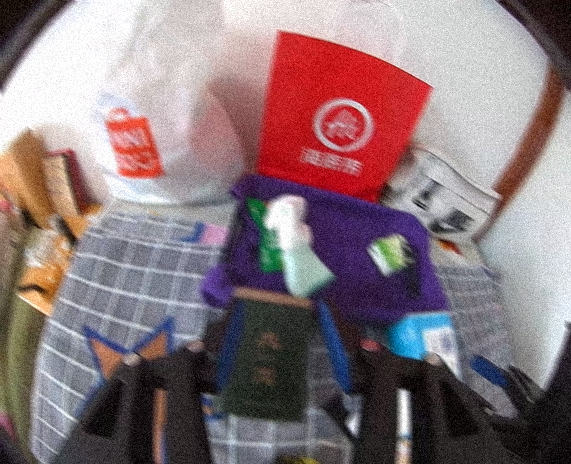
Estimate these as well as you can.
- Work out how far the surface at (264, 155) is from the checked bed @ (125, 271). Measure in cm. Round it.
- 27 cm
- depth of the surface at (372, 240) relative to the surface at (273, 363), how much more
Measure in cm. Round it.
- 19 cm
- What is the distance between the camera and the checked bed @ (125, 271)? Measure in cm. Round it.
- 24 cm
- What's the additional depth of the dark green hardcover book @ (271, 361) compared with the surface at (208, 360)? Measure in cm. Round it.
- 10 cm
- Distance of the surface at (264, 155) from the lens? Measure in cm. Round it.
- 33 cm
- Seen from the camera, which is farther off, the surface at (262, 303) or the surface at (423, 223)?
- The surface at (423, 223)
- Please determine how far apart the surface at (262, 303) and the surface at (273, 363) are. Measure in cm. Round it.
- 6 cm
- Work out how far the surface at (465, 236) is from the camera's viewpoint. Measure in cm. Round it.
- 40 cm
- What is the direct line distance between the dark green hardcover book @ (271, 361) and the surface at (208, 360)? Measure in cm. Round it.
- 11 cm
